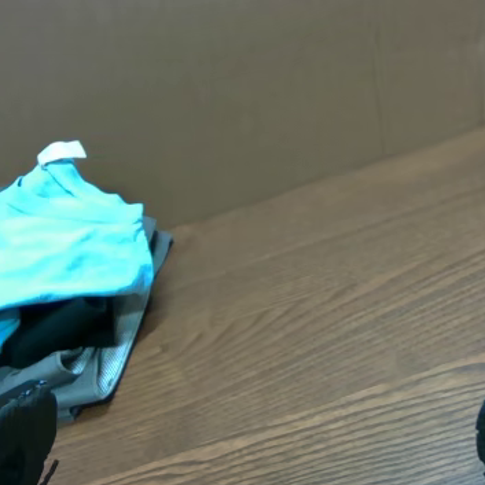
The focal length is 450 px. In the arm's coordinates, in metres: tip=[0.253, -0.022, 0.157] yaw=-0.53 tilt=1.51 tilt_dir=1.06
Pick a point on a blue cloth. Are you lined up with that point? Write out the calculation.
Blue cloth: at (44, 245)
Where the gripper would land if it went straight down: below the image
Offset right in the image: about -0.219 m
Offset up in the image: about 0.269 m
Image right, in the arm's axes = (cos(yaw), sin(yaw)) = (cos(-0.53), sin(-0.53)) = (0.863, -0.506)
Image up, in the arm's axes = (-sin(yaw), cos(yaw)) = (0.506, 0.863)
Move = offset right * image right + offset up * image up = -0.219 * (0.863, -0.506) + 0.269 * (0.506, 0.863) = (-0.053, 0.343) m
Goal = tip + move = (0.253, -0.022) + (-0.053, 0.343) = (0.200, 0.321) m
Distance to move = sqrt((-0.053)^2 + 0.343^2) = 0.347 m
Lined up (within 0.02 m)? 0.347 >= 0.02, so no
